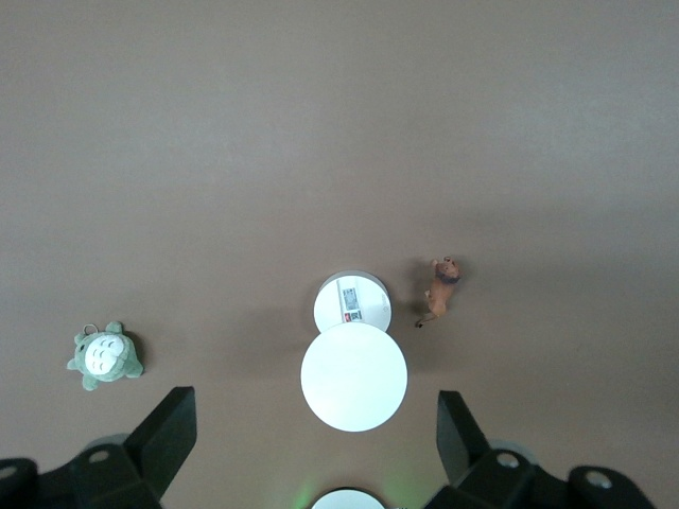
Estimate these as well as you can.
How far to the left or right of where the gripper is pointing is the tiny lion statue located at (447, 270)?
6.0 in to the right.
remaining TCP advance to the tiny lion statue located at (447, 270)?
Approximately 15.9 in.
Self-check: in my camera frame, up or down to aim at the tiny lion statue located at (447, 270)?
Up.
